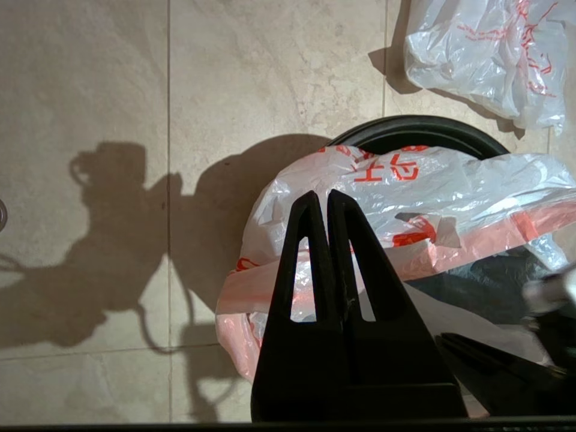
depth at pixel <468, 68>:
50.4 centimetres.
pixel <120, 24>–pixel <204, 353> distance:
44.0 centimetres.
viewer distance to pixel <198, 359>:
53.6 centimetres.
